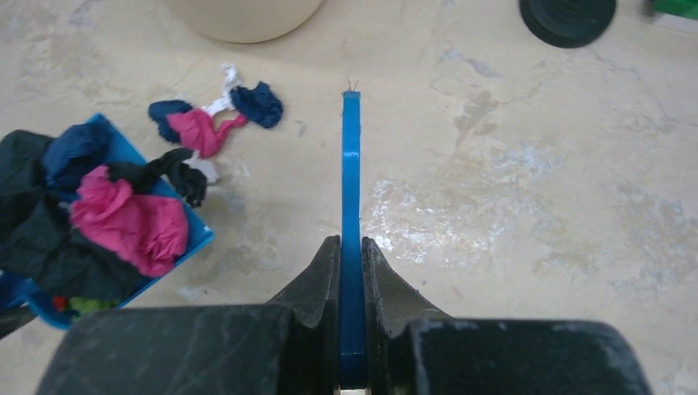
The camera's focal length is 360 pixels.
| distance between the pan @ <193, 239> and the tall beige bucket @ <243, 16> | 285 millimetres. |
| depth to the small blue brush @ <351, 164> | 154 millimetres. |
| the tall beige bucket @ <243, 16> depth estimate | 407 millimetres. |
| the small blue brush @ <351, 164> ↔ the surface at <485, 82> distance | 316 millimetres. |
